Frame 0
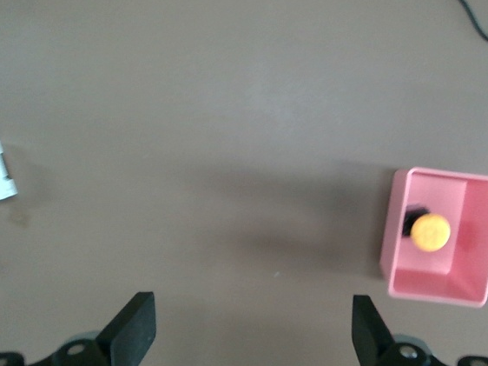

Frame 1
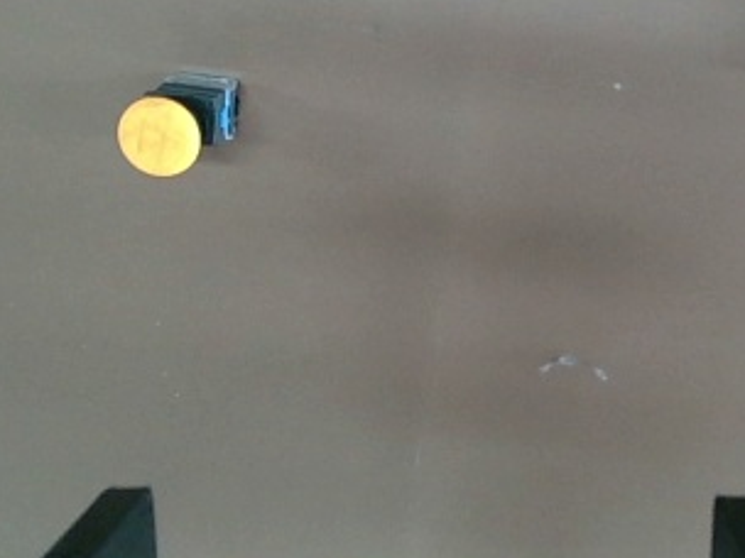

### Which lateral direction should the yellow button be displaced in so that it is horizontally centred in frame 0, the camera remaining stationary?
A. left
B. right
A. left

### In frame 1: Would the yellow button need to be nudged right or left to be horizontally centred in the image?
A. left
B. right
B. right

